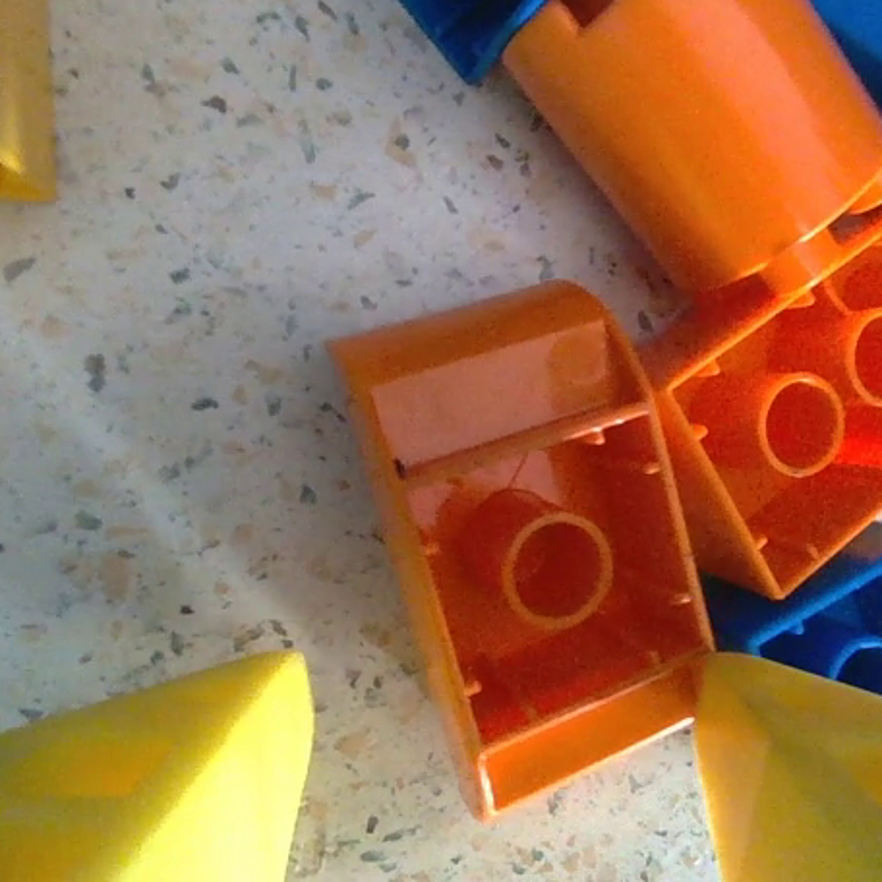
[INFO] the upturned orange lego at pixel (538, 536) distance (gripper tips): 2.0 centimeters
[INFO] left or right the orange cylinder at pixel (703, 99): right
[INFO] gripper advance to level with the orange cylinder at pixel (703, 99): 2.1 centimeters
